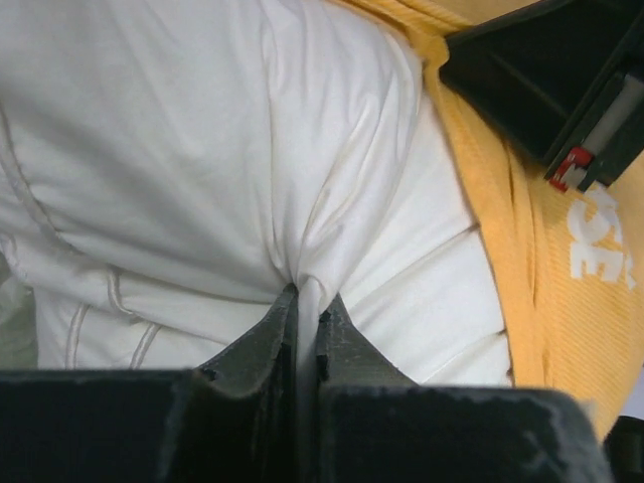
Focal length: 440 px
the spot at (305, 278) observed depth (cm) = 13.3
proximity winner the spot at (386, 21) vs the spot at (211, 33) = spot at (211, 33)
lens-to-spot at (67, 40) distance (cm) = 13.1
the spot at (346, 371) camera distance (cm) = 7.8
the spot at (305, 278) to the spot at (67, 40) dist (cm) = 10.1
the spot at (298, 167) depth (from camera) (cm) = 14.1
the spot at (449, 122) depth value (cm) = 18.5
